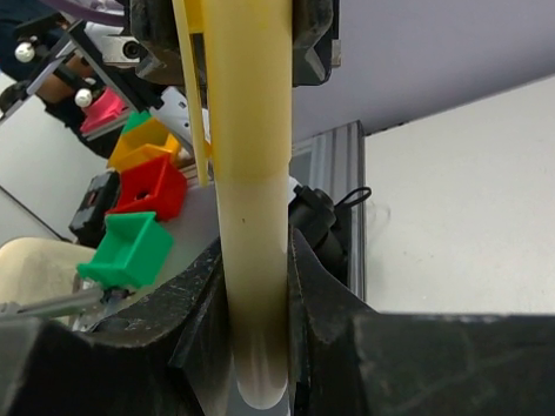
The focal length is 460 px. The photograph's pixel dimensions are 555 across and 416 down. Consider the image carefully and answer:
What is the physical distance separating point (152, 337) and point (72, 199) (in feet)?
9.294

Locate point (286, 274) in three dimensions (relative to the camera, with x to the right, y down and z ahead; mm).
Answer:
(2, 15, 105)

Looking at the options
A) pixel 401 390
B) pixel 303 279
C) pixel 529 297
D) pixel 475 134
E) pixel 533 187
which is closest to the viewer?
pixel 401 390

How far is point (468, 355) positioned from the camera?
1.31 inches

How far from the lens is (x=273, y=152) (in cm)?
8.8

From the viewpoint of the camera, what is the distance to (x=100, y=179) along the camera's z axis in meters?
2.656

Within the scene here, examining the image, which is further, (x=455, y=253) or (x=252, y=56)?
(x=455, y=253)

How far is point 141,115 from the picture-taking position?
3.948 ft

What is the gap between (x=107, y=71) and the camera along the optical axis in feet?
1.563

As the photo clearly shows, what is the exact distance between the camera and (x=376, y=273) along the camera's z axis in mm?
630

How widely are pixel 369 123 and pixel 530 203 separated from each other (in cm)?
34.3

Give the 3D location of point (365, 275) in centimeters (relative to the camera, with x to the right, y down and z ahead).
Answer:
(11.9, 9.1, 63.6)

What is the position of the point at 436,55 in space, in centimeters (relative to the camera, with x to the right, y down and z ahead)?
(25.5, -24.4, 72.3)

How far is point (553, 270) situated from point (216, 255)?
1.680 ft

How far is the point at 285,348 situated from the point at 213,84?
68 millimetres

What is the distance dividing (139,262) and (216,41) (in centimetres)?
79.5

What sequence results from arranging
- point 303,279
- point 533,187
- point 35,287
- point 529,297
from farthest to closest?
point 35,287
point 533,187
point 529,297
point 303,279

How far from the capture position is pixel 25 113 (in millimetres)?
2502

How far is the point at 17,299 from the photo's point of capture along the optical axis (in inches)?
48.69

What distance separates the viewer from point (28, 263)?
4.308ft

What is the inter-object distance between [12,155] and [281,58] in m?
2.719

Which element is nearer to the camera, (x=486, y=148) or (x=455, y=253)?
(x=455, y=253)

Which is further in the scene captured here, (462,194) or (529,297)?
(462,194)
